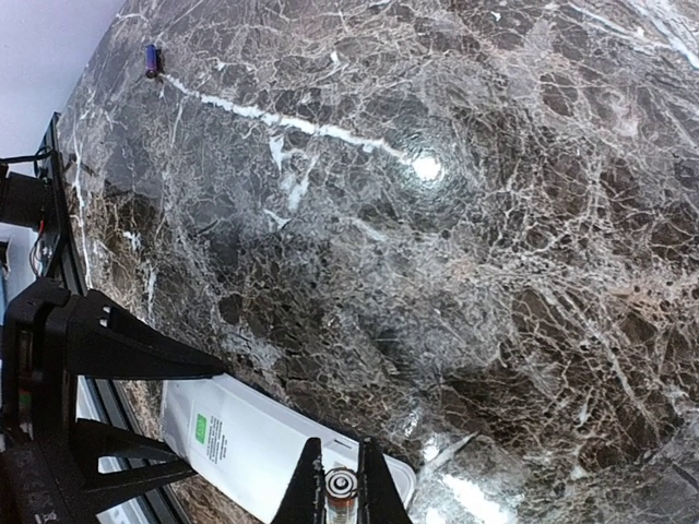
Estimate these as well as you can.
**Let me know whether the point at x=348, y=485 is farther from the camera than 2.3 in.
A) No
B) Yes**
B) Yes

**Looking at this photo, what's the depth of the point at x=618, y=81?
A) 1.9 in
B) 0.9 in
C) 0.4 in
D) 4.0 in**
D) 4.0 in

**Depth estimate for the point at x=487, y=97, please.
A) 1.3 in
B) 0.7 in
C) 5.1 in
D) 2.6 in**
C) 5.1 in

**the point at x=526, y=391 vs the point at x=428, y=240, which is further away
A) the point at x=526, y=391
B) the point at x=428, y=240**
B) the point at x=428, y=240

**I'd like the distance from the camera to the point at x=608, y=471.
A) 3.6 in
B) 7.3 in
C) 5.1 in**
A) 3.6 in

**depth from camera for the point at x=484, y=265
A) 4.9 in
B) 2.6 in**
A) 4.9 in

